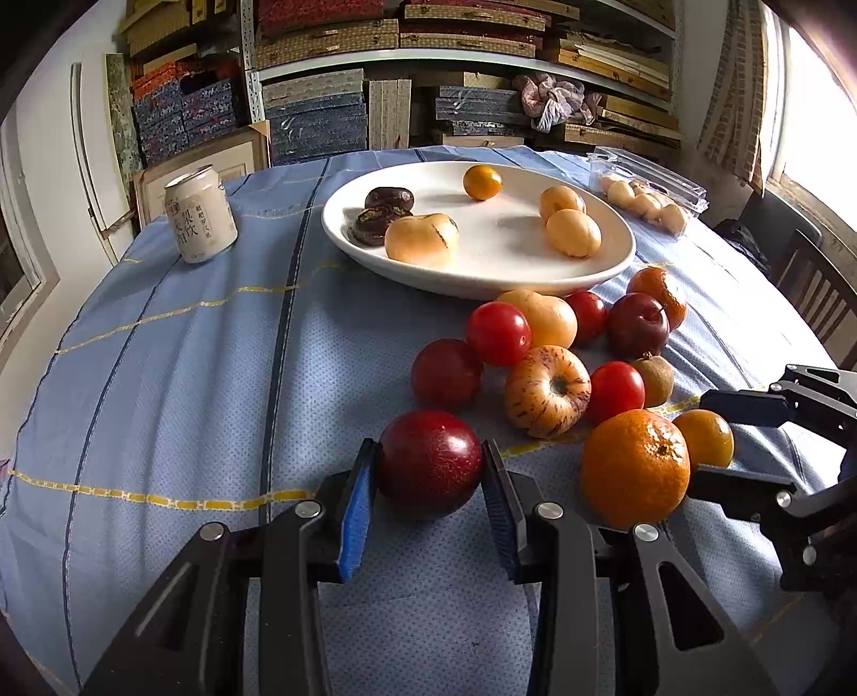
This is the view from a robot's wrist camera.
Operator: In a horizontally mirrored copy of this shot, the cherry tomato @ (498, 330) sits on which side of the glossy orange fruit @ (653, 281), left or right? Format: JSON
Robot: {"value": "right"}
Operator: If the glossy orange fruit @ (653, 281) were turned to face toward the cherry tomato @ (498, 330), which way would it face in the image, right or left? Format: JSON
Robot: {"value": "left"}
